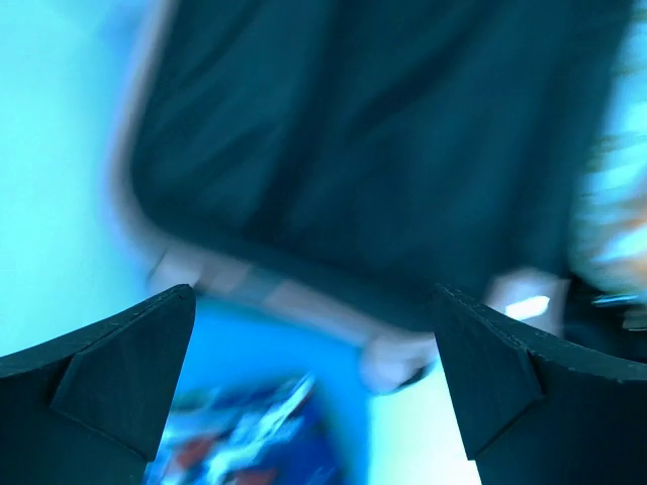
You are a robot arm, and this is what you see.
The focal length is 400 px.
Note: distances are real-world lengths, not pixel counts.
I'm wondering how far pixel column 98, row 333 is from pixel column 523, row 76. 0.340 m
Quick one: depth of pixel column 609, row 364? 0.072 m
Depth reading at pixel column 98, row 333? 0.094 m
